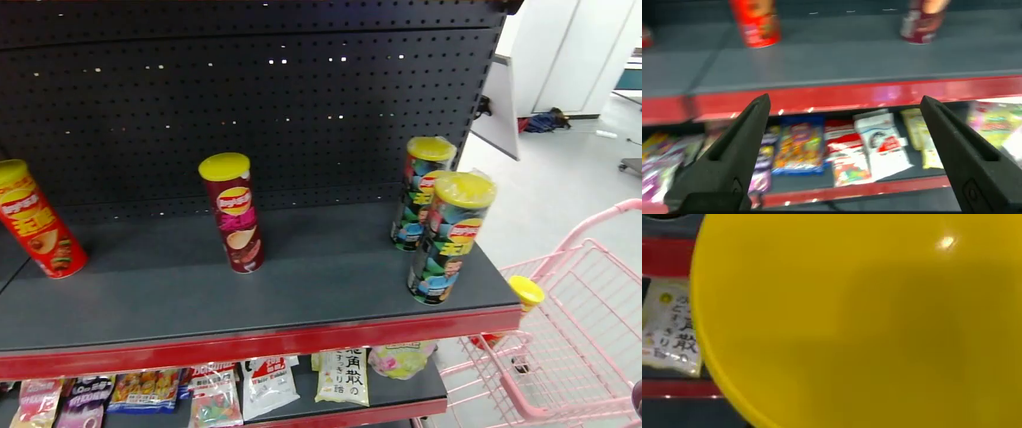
| the surface at column 732, row 423/the surface at column 689, row 345 farther from lens | The surface at column 732, row 423. |
| distance from camera to the surface at column 642, row 403 | 1102 millimeters. |
| the surface at column 644, row 427 camera distance | 1082 millimeters. |
